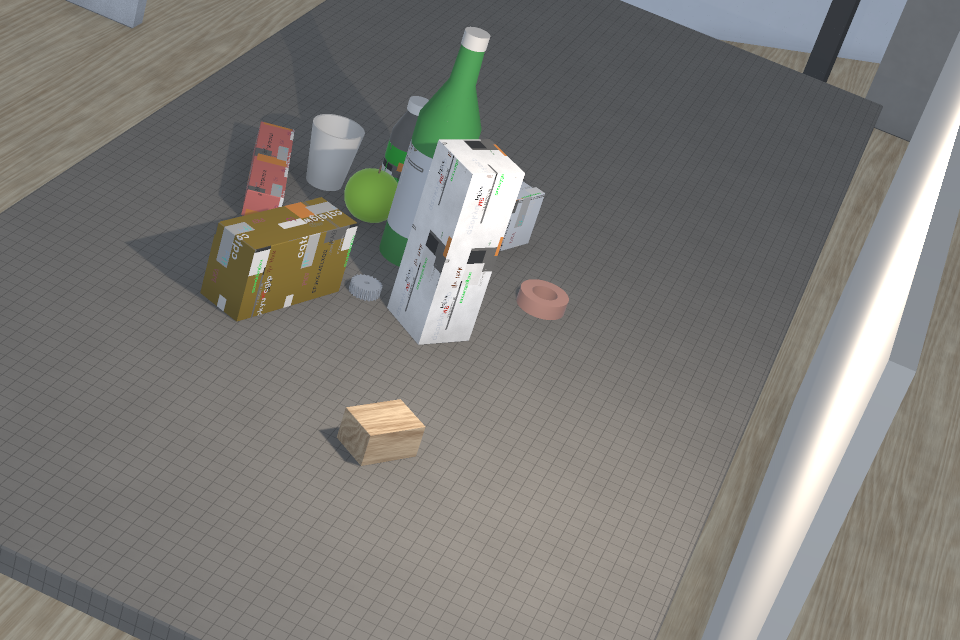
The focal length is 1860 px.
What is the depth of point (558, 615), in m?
1.755
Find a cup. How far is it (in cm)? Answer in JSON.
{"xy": [332, 150], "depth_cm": 231.4}
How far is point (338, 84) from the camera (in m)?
2.637
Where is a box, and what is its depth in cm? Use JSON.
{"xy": [268, 169], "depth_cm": 226.9}
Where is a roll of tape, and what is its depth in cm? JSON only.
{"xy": [542, 299], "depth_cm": 223.1}
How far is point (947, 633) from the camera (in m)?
2.995
